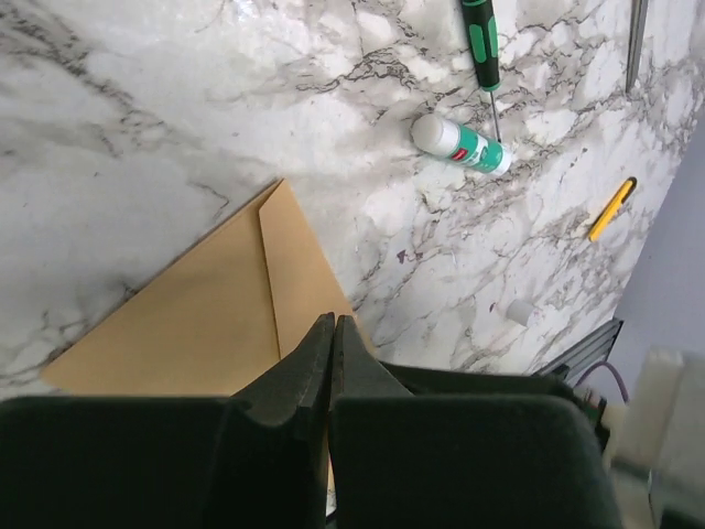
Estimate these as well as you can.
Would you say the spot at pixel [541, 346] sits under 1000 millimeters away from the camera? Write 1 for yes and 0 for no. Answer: 1
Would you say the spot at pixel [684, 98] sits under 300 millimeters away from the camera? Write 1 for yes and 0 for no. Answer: 0
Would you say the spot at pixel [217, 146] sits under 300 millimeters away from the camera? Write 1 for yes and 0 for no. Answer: 1
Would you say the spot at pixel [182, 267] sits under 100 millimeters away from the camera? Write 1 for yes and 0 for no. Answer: 0
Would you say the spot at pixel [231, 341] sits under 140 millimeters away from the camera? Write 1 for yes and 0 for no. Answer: 0
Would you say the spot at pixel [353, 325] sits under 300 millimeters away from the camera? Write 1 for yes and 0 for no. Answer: 1
